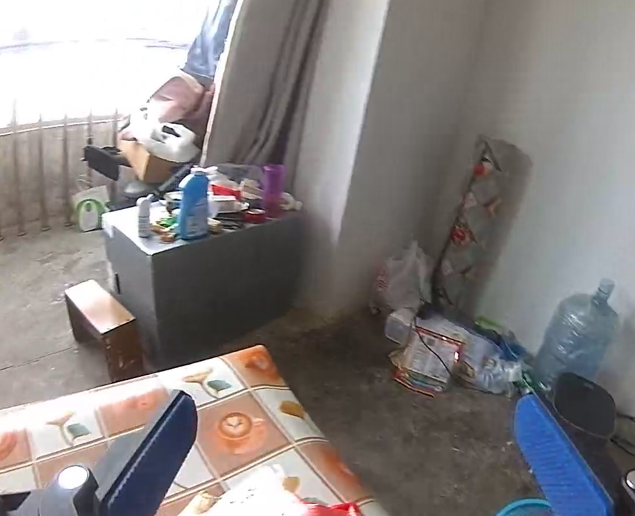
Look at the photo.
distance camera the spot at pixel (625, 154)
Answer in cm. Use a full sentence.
From the lens, the spot at pixel (625, 154) is about 102.0 centimeters away.
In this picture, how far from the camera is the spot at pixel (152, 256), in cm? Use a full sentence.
The distance between the lens and the spot at pixel (152, 256) is 91.1 centimeters.
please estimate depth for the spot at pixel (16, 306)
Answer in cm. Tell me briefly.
The depth of the spot at pixel (16, 306) is 119.7 centimeters.
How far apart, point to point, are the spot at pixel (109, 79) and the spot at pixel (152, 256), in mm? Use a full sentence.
The 3D distance between the spot at pixel (109, 79) and the spot at pixel (152, 256) comes to 1442 millimeters.
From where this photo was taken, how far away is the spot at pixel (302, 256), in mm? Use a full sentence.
Looking through the camera, the spot at pixel (302, 256) is about 1416 millimeters away.
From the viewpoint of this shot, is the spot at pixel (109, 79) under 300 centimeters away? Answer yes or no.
yes
